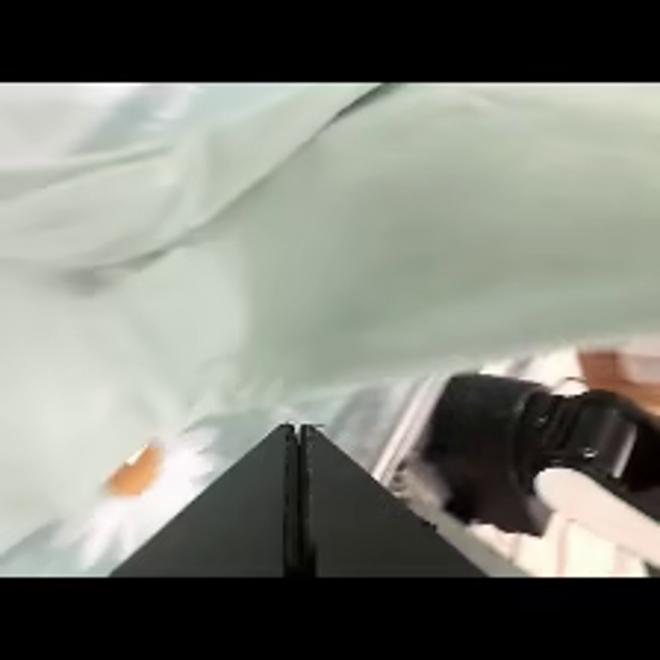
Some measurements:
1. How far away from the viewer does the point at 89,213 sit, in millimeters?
342 millimeters.
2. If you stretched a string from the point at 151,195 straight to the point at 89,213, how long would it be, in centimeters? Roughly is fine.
4 centimeters.
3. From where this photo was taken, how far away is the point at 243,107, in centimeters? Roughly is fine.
41 centimeters.
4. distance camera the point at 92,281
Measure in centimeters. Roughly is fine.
35 centimeters.
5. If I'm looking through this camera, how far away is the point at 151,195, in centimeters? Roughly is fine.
37 centimeters.
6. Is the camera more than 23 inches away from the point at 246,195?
No.
